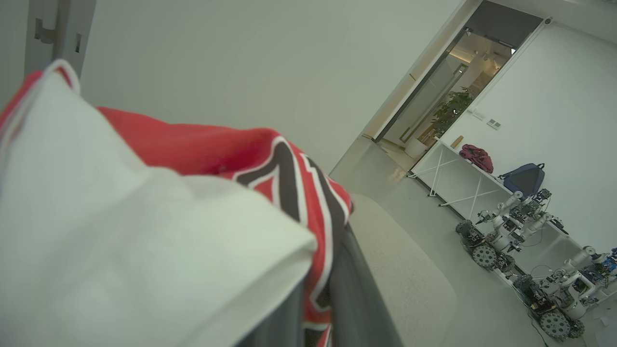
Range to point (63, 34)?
40.6 cm

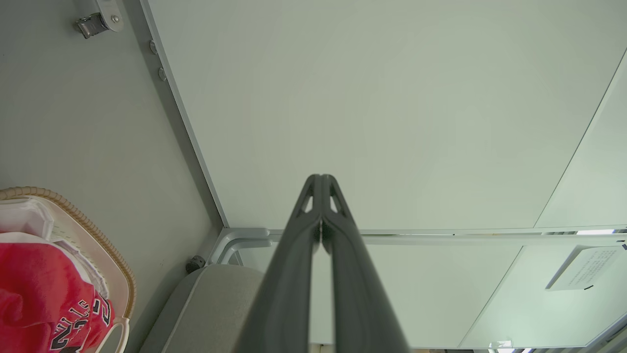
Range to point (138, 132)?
60.5 cm

